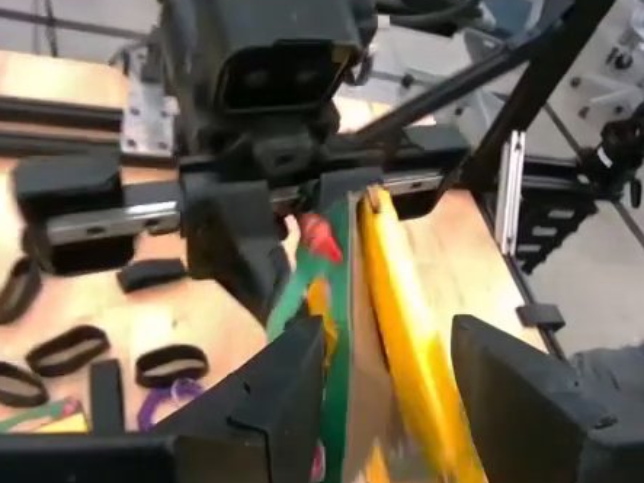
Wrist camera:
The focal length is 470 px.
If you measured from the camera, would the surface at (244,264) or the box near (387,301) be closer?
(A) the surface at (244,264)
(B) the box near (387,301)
B
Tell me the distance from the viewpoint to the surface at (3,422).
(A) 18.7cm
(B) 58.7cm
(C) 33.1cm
C
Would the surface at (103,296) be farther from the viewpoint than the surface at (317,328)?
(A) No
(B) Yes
B
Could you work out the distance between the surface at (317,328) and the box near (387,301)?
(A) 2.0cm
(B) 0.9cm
A
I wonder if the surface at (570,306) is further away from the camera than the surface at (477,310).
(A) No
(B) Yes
B
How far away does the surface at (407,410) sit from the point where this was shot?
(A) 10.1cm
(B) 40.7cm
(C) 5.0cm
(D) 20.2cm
A
